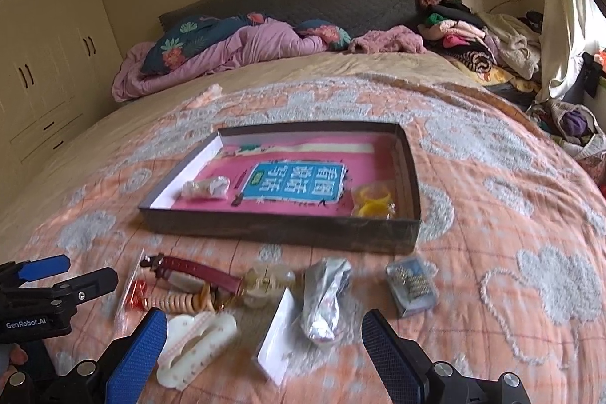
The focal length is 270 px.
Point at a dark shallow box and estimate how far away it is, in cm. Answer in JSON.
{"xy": [280, 228], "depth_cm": 25.0}
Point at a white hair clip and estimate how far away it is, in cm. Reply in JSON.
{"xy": [196, 344], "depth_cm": 18.8}
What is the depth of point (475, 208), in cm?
23.1
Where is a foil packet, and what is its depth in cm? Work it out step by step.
Pixel: (322, 299)
Edges: (303, 295), (338, 303)
Size in the image = sqrt((338 - 303)**2 + (303 - 295)**2) = 36 px
Physical size ~ 2.7 cm
Depth = focal length * physical size / size in the image = 270 * 2.7 / 36 = 20.2 cm
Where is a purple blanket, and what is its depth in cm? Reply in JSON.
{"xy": [222, 55], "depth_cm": 129.0}
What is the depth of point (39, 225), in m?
0.47
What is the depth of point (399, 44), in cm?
102.0
